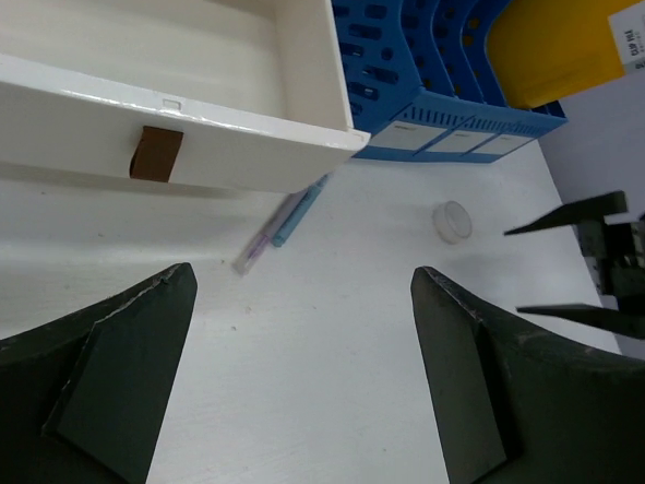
A helper must lay a rope straight from the camera to one object. Which requires the longest rope, the brown handle or the tape roll?
the tape roll
If a tape measure were stretched from the tape roll to the brown handle, which way would it unroll in the image, left or right?
left
If the tape roll had to be moved to sit on the centre marker, should it go left or right?
left
If the tape roll were picked up and set down right beside the brown handle, would it have moved mostly toward the camera or away from the camera?
toward the camera
If you push the brown handle sideways from its right side, as seen from the camera, does it move toward the gripper or away from the gripper?
away from the gripper
